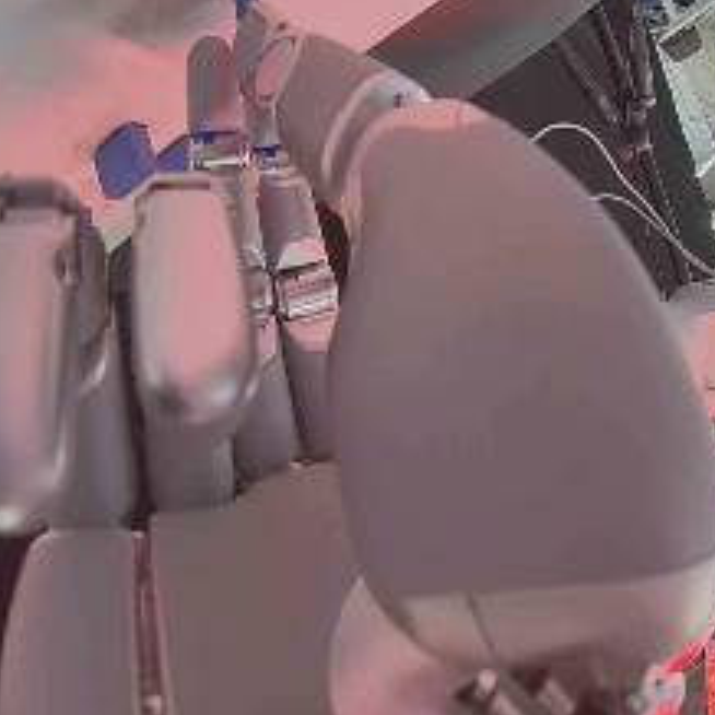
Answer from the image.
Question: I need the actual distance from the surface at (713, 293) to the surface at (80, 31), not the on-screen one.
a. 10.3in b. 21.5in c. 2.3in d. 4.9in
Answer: b

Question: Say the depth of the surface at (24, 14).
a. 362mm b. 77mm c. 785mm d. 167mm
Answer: b

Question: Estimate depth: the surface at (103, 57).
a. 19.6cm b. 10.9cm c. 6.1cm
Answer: b

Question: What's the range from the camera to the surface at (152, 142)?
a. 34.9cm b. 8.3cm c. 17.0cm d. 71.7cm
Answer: c

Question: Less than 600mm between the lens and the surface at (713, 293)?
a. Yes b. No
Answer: a

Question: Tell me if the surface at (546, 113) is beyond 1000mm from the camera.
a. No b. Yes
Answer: a

